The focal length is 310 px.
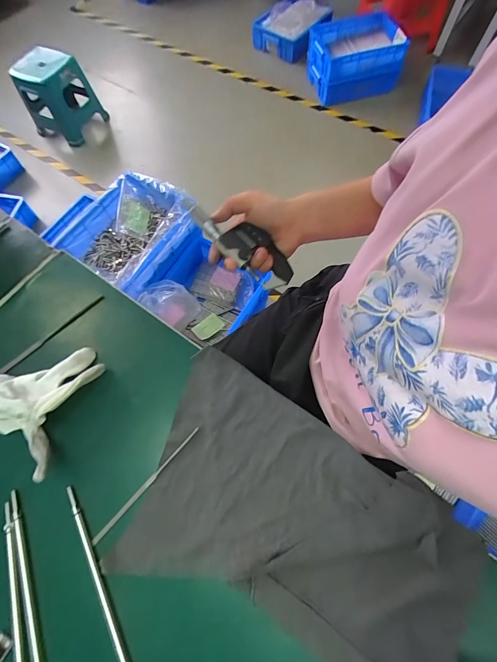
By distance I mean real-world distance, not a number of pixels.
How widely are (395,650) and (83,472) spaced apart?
321mm

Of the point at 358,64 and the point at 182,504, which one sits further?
the point at 358,64

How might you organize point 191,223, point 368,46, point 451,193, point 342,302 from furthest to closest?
1. point 368,46
2. point 191,223
3. point 342,302
4. point 451,193

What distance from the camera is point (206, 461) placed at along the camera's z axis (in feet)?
1.038

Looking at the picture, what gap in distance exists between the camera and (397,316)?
236 mm

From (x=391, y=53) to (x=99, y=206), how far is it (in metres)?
1.332

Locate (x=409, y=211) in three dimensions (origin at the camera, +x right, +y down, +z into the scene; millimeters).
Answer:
(114, -85, 222)

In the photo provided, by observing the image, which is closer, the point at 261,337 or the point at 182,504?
the point at 182,504

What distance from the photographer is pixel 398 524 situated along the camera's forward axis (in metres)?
0.283

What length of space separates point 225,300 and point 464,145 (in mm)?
875

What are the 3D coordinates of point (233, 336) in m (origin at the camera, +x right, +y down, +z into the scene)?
(-0.029, 0.011, 0.587)

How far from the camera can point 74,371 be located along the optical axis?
33.8 centimetres

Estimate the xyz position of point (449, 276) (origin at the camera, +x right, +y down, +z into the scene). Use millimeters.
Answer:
(127, -35, 198)

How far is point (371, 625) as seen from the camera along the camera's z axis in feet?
0.858

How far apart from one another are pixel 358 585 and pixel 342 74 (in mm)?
1681

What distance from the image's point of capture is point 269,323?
546 mm

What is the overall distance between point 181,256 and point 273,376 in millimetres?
646

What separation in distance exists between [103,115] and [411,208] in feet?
5.128

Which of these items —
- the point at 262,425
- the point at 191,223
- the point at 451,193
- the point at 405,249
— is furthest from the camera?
the point at 191,223

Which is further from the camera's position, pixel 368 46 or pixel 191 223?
pixel 368 46

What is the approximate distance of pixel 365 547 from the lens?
28.0 centimetres

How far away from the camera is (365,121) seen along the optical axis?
1394 millimetres

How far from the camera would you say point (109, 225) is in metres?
1.006
